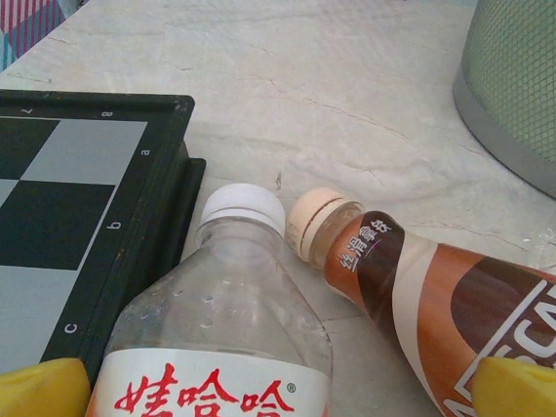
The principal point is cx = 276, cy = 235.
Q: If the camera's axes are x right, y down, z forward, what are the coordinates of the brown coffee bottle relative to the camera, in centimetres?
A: (4.7, 1.8, 11.7)
